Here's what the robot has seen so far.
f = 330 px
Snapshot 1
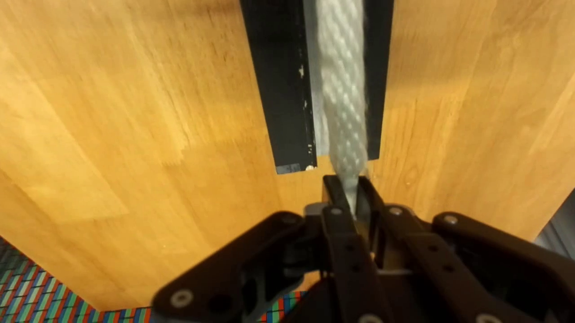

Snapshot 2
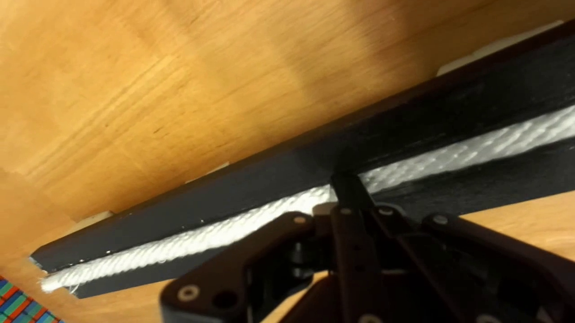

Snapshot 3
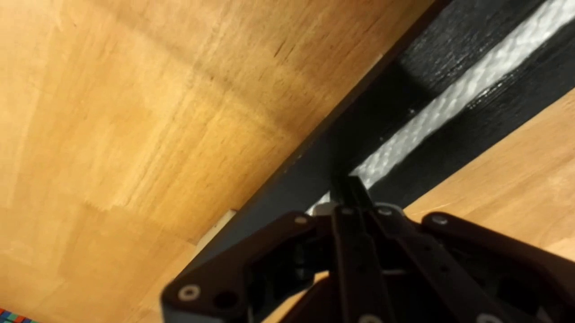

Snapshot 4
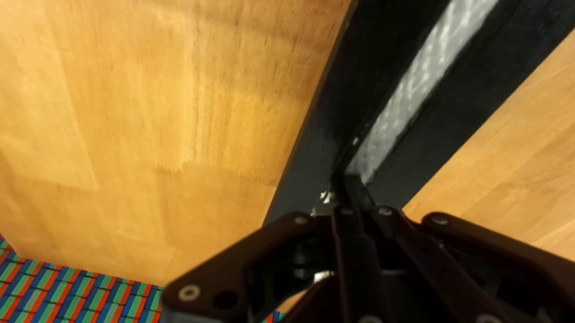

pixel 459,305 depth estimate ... 7.3 cm.
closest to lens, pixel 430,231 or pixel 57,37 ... Pixel 430,231.
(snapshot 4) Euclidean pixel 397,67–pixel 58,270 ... 85.4 cm.
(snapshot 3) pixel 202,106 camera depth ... 22.5 cm.
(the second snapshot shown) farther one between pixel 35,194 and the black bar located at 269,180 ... Pixel 35,194.
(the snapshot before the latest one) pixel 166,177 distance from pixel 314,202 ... 13.7 cm.
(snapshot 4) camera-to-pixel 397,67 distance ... 12.3 cm.
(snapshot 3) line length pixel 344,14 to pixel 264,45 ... 4.9 cm.
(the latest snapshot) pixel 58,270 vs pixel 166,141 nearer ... Pixel 166,141.
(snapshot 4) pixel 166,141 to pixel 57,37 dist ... 9.0 cm.
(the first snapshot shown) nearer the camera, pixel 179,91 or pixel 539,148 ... Pixel 179,91.
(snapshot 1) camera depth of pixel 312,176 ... 30.9 cm.
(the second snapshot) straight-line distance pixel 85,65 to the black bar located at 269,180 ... 17.0 cm.
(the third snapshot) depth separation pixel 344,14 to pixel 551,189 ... 5.7 cm.
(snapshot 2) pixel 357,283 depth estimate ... 8.1 cm.
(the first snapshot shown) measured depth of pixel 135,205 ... 32.3 cm.
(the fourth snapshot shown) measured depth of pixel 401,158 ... 15.6 cm.
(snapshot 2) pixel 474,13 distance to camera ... 15.9 cm.
